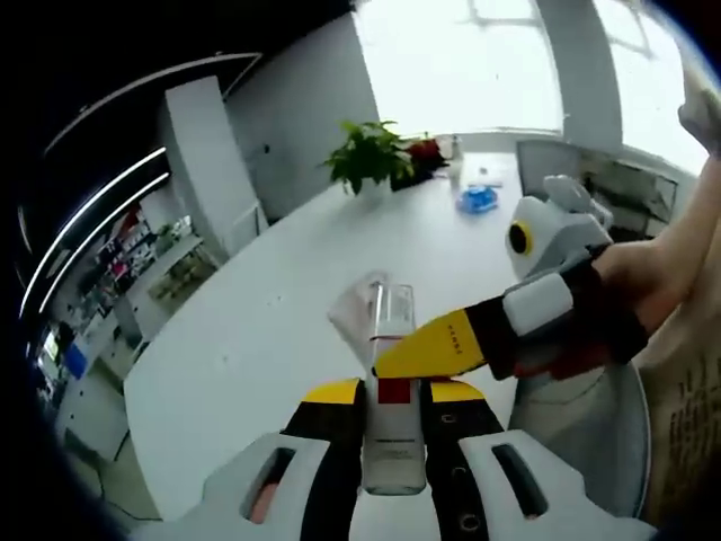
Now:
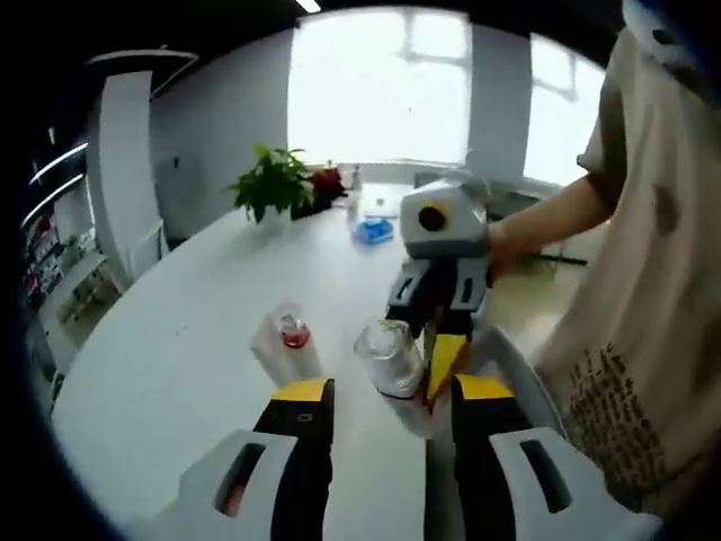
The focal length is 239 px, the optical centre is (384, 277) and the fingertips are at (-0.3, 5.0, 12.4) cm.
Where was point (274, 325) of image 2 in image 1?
[358, 295]
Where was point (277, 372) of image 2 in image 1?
[360, 344]
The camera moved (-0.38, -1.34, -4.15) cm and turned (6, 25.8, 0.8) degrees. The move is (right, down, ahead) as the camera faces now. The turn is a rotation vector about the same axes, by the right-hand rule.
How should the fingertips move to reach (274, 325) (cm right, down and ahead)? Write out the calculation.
Match in image 1: (358, 295)
Lens distortion: too large to triangulate
Estimated depth ≈ 26.8 cm
Right of the camera ≈ -13.5 cm
Down from the camera ≈ 5.9 cm
From the fingertips = (right, down, depth) − fingertips = (-13.5, 5.9, 26.8) − (-0.3, 5.0, 12.4) = (-13.2, 0.9, 14.4) cm
Would closing now pinch that exact spot? no
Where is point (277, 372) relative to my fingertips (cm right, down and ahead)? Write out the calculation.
Match in image 1: (360, 344)
Lens distortion: too large to triangulate
Estimated depth ≈ 25.9 cm
Right of the camera ≈ -13.2 cm
Down from the camera ≈ 11.8 cm
From the fingertips = (right, down, depth) − fingertips = (-13.2, 11.8, 25.9) − (-0.3, 5.0, 12.4) = (-12.9, 6.8, 13.5) cm
Would closing now pinch that exact spot? no
